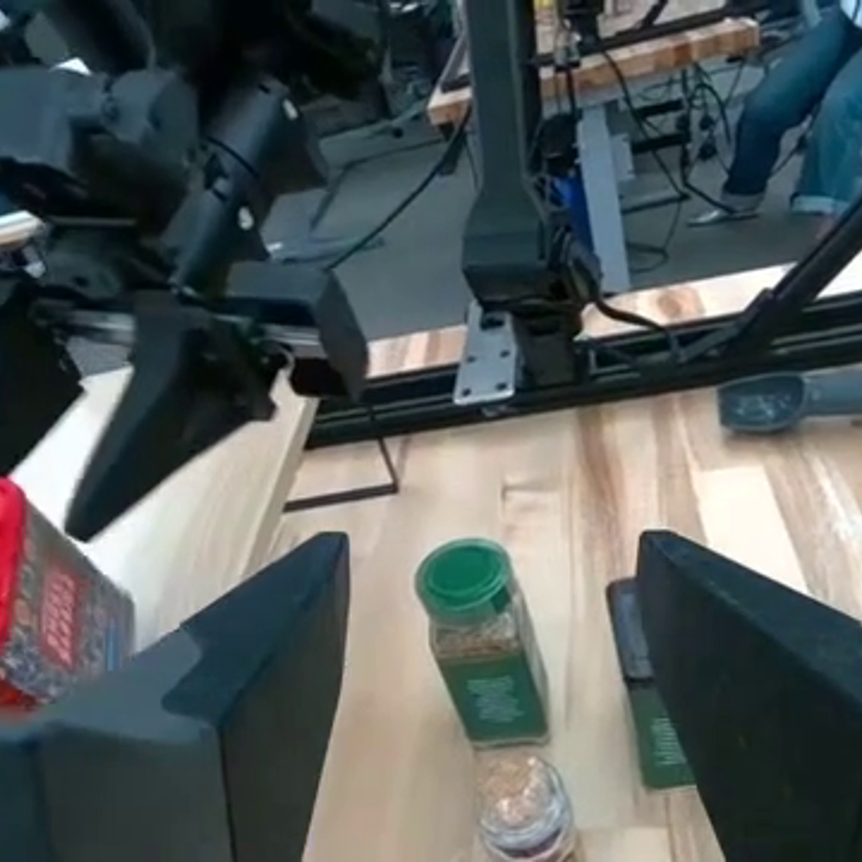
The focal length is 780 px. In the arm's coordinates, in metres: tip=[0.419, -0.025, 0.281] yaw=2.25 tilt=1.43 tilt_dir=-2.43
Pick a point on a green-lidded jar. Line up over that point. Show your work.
Green-lidded jar: pixel (484, 647)
Going straight down, the gripper lands: below the picture
Offset right in the picture ≈ -0.036 m
Offset up in the picture ≈ 0.177 m
Picture right, in the arm's axes = (cos(yaw), sin(yaw)) = (cos(2.25), sin(2.25)) = (-0.628, 0.778)
Picture up, in the arm's axes = (-sin(yaw), cos(yaw)) = (-0.778, -0.628)
Move = offset right * picture right + offset up * picture up = -0.036 * (-0.628, 0.778) + 0.177 * (-0.778, -0.628) = (-0.115, -0.139) m
New position = tip + move = (0.419, -0.025) + (-0.115, -0.139) = (0.304, -0.164) m
Distance to move = sqrt((-0.115)^2 + (-0.139)^2) = 0.180 m
Lined up already (within 0.02 m)? 0.180 >= 0.02, so no
